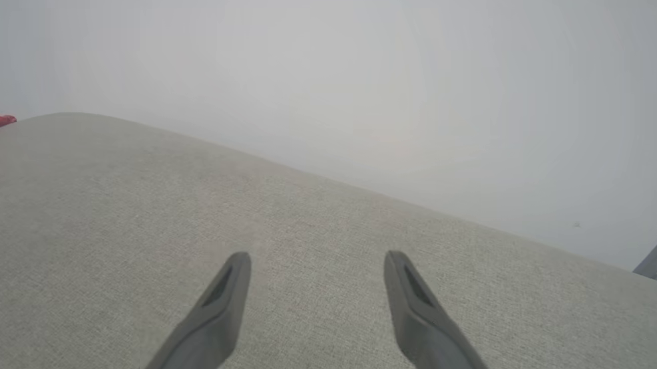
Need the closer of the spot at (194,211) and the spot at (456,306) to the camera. the spot at (456,306)
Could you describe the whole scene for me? A wide, woven-looking greyish-beige surface fills the lower part of the view and meets a plain pale wall along a slanting edge. Two dark gripper fingers reach in from the bottom. A bit of something red peeks in at the left edge, and a grey shape is partly visible at the right edge.
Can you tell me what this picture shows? It shows two dark gripper fingers over a mostly empty greyish-beige surface, with a plain pale wall behind it.
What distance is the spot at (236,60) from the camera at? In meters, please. 0.541 m
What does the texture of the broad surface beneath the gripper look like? It has a fine, fabric-like speckled texture.
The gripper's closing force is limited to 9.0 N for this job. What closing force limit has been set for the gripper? The closing force limit is 9.0 N.
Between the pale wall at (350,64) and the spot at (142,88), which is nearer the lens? the pale wall at (350,64)
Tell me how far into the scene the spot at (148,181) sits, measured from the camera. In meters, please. 0.358 m
